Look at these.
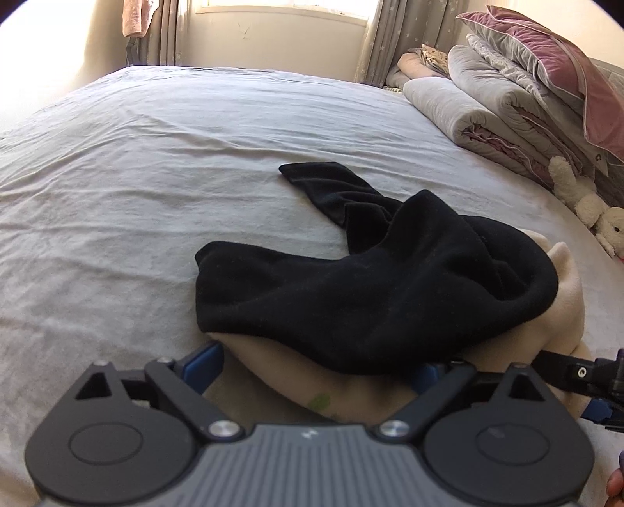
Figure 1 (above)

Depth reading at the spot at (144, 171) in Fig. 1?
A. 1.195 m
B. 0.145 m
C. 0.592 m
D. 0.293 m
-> D. 0.293 m
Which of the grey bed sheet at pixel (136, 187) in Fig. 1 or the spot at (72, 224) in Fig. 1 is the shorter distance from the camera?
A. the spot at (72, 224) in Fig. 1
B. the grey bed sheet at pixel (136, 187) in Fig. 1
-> A. the spot at (72, 224) in Fig. 1
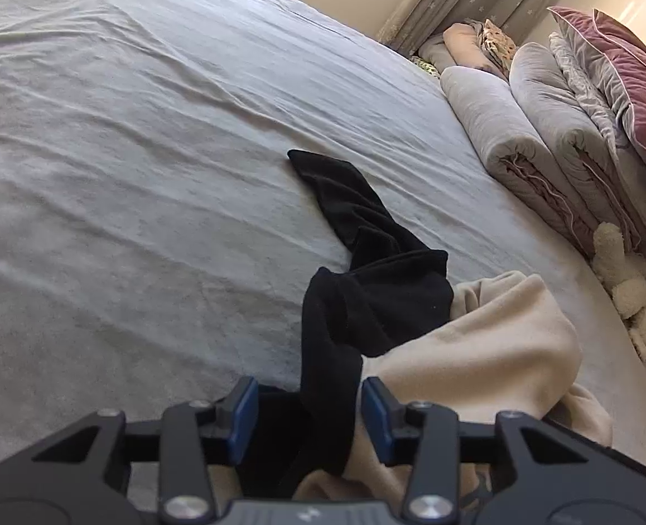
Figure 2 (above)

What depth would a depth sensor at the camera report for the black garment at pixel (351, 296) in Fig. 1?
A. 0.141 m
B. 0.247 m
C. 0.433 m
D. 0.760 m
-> A. 0.141 m
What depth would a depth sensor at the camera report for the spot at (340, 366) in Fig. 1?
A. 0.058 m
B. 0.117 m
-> B. 0.117 m
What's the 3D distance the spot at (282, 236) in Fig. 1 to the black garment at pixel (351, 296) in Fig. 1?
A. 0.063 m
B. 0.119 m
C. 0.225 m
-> B. 0.119 m
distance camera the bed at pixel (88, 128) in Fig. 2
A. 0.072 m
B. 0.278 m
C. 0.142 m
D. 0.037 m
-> B. 0.278 m
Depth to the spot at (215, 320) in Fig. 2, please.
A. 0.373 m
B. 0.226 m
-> B. 0.226 m
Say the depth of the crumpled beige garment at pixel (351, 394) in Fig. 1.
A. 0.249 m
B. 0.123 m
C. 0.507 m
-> B. 0.123 m
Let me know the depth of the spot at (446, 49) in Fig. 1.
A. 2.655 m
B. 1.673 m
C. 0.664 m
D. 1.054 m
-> B. 1.673 m
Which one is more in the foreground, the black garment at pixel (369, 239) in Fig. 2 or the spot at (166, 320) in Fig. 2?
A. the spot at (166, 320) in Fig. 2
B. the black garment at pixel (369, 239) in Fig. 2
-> A. the spot at (166, 320) in Fig. 2
